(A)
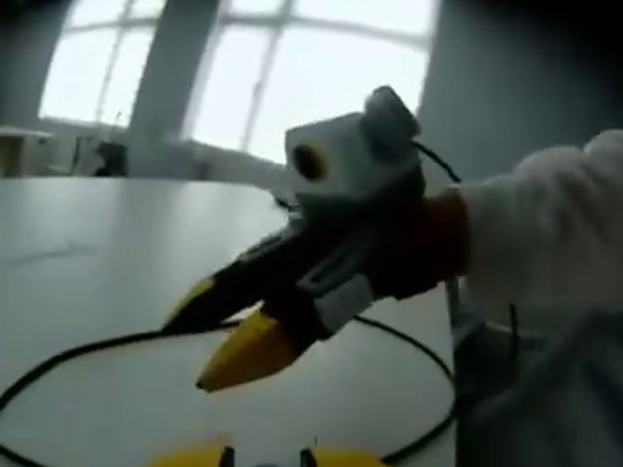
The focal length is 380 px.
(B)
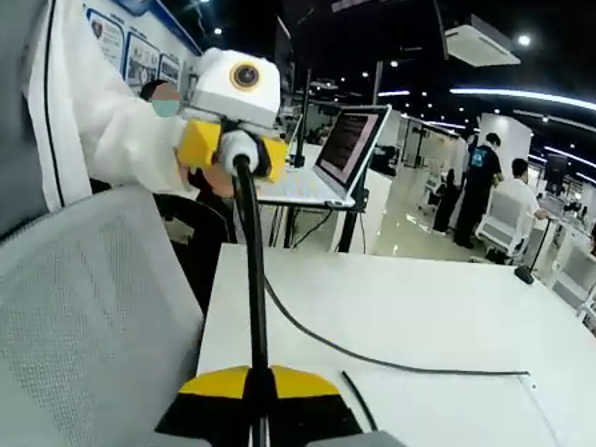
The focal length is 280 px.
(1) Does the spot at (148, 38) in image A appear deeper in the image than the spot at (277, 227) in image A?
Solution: yes
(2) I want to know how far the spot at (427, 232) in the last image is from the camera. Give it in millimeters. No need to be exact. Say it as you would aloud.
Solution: three thousand four hundred thirty millimetres
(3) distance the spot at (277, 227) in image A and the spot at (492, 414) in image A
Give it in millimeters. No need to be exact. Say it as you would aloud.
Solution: nine hundred sixteen millimetres
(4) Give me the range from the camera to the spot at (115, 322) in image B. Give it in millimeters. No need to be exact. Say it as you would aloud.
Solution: two hundred thirty-seven millimetres
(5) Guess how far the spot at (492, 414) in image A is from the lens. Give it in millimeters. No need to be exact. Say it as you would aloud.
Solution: three hundred thirteen millimetres
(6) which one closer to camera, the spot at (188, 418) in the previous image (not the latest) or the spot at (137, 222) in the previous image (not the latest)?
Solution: the spot at (188, 418) in the previous image (not the latest)
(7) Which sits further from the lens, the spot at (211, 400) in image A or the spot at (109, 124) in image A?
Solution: the spot at (109, 124) in image A
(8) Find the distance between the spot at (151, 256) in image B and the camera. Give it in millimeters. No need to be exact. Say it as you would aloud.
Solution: three hundred twenty-six millimetres
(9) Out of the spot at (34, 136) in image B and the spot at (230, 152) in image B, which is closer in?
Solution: the spot at (230, 152) in image B
